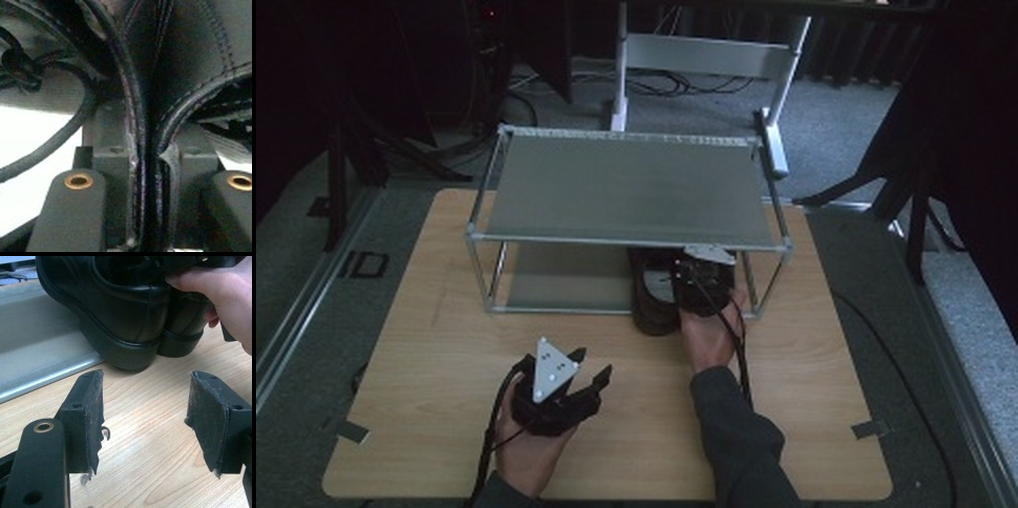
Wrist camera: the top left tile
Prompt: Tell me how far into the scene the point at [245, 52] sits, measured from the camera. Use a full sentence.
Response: The image puts the point at [245, 52] at a depth of 78 mm.

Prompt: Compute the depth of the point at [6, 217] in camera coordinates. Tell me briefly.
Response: The point at [6, 217] sits 174 mm from the camera.

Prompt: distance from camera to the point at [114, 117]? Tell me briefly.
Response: The depth at the point at [114, 117] is 92 mm.

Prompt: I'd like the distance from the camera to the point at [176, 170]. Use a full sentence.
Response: The point at [176, 170] appears at a camera distance of 81 mm.

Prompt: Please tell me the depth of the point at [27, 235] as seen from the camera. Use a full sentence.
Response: The estimated depth of the point at [27, 235] from the camera is 65 mm.

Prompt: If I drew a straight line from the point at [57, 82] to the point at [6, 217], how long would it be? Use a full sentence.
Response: A string stretched from the point at [57, 82] to the point at [6, 217] would measure 91 mm.

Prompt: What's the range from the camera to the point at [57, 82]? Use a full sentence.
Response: From the viewpoint of this photo, the point at [57, 82] is 222 mm away.

